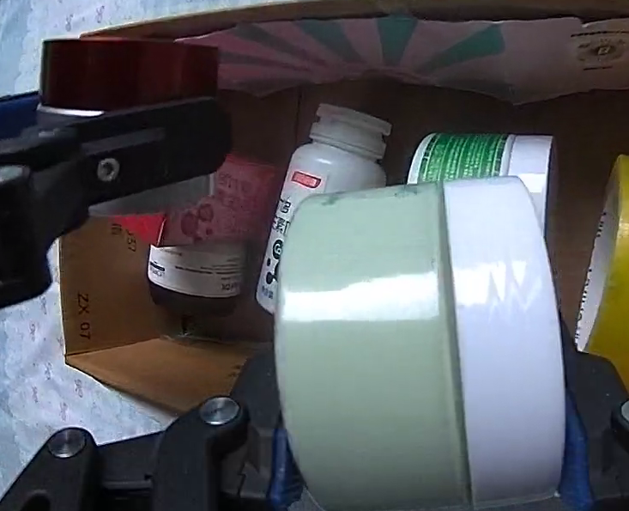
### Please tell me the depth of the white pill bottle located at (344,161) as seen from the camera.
Approx. 24.3 centimetres.

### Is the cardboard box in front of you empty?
No, it holds several items.

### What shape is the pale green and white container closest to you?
It is a short, wide cylinder.

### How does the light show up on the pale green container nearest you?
It makes a bright, glossy band of glare across the container's side.

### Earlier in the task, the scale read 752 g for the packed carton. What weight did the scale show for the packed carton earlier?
752 g

